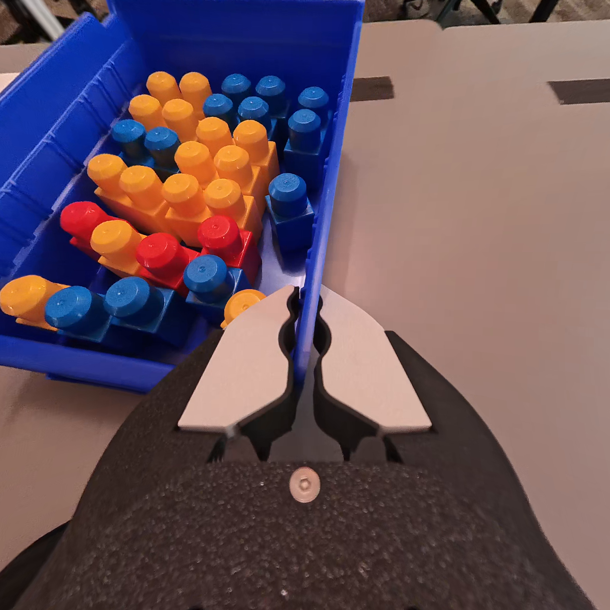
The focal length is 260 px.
> I want to know how far the spot at pixel x=301, y=451 is from the spot at pixel x=309, y=98. In inches, please. A rough figure will do. Digits only.
11
> I want to know how far the spot at pixel x=45, y=552 is from the spot at pixel x=180, y=166. In inches, please. A rough figure will do. Digits only.
10
> I want to know how far the spot at pixel x=330, y=309 is from the spot at pixel x=471, y=245. In inches, please. A rough figure will do. Digits only.
7
> Which one is less deep in the scene, the spot at pixel x=301, y=451 or the spot at pixel x=471, y=245?
spot at pixel x=301, y=451
> I want to know how far the spot at pixel x=341, y=178 is from the camera. In inches, please. A rough figure will do. Digits only.
10
> Looking at this photo, what's the depth of the spot at pixel x=309, y=98? In inches, please. A rough figure will do. Digits only.
8
> closer to camera: the spot at pixel x=45, y=552 or the spot at pixel x=330, y=309?
spot at pixel x=330, y=309
> How far from the camera would you say the spot at pixel x=180, y=166 is? In inches, please. A rough figure will do. Digits only.
8
